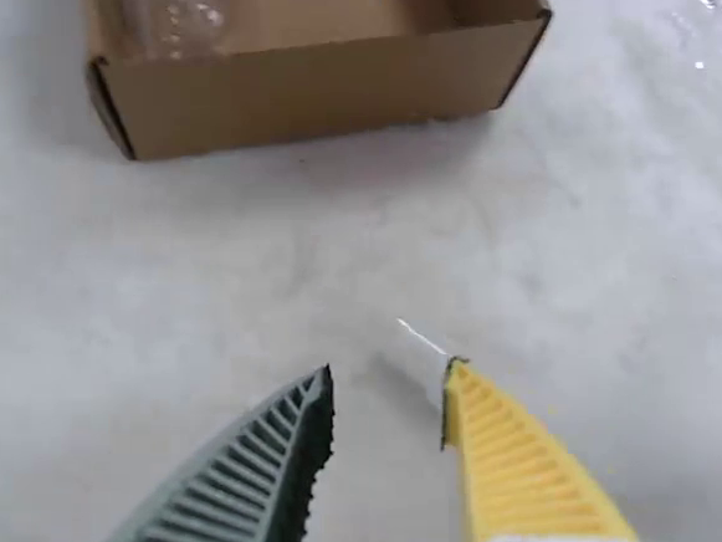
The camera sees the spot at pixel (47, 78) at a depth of 22.6 centimeters.
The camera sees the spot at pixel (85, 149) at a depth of 21.5 centimeters.
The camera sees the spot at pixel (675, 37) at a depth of 27.1 centimeters.
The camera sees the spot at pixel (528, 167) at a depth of 23.4 centimeters.
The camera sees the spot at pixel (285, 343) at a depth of 19.2 centimeters.
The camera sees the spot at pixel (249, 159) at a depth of 22.0 centimeters.
